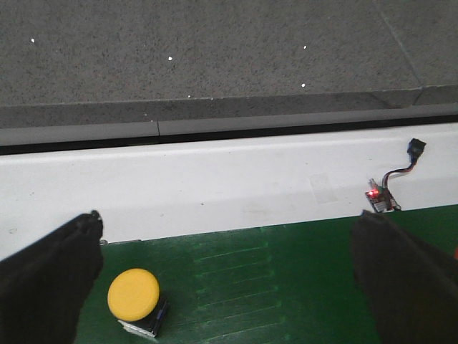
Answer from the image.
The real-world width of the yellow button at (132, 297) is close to 34 mm.
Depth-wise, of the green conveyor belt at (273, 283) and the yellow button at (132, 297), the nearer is the yellow button.
